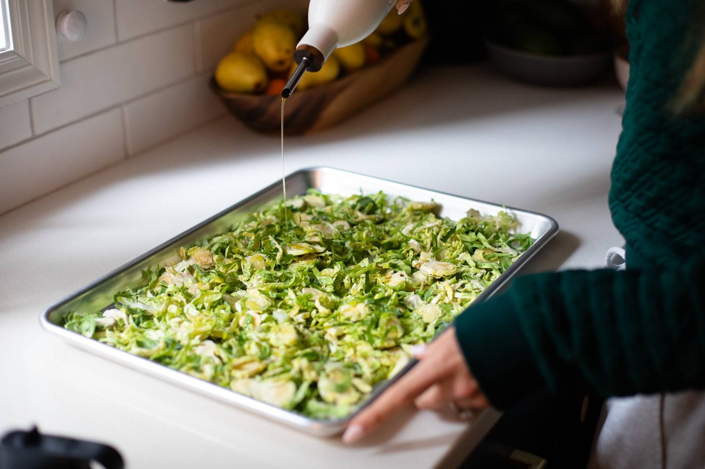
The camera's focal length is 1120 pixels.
I want to know how far the stainless steel baking sheet is from the camera.
around 4.2 feet
